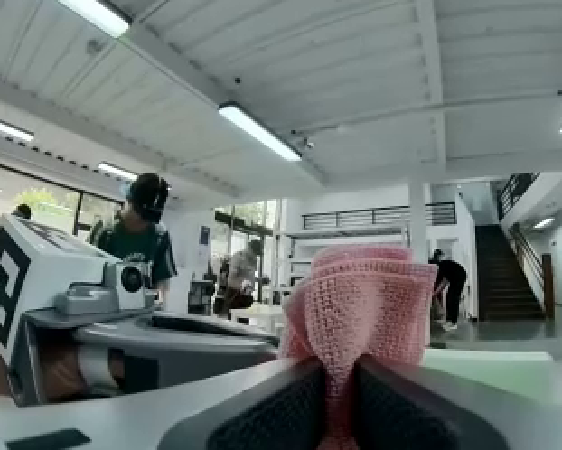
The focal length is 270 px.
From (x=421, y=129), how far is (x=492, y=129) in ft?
2.82

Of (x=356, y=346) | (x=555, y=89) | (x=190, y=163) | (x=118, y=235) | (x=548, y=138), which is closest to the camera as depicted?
(x=356, y=346)

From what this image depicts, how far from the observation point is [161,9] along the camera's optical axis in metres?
1.61

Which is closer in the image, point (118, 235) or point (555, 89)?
point (118, 235)

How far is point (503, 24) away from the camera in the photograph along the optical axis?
123.0 cm

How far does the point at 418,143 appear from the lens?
3.06m

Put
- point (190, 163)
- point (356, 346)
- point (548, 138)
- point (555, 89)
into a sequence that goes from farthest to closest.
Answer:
point (190, 163) > point (548, 138) > point (555, 89) > point (356, 346)

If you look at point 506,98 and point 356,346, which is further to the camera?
point 506,98

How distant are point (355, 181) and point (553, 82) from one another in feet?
9.66

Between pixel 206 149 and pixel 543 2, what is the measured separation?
3873 mm

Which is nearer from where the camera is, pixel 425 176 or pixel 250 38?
pixel 250 38

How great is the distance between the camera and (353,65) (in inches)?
78.78

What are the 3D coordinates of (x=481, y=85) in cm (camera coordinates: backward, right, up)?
(-186.7, 174.6, 128.9)

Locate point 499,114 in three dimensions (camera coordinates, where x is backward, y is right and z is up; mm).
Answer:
(-2163, 2240, 1195)

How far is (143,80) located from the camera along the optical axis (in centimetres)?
237.5

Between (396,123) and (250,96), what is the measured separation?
158.6 cm

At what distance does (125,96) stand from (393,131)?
2935 mm

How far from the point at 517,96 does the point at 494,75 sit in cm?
45.2

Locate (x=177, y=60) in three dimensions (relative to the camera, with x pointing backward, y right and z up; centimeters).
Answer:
(-205.0, -88.7, 132.0)

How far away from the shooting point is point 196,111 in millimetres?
2847

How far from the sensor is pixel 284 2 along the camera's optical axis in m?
1.51

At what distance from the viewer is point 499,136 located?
2.54 metres

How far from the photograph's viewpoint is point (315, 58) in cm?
198.4
